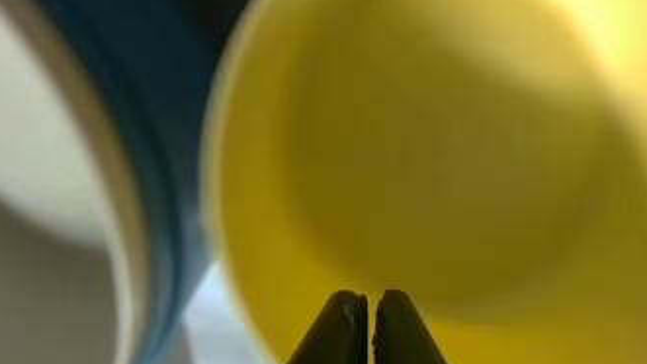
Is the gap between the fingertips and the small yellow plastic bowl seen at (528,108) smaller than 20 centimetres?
Yes.
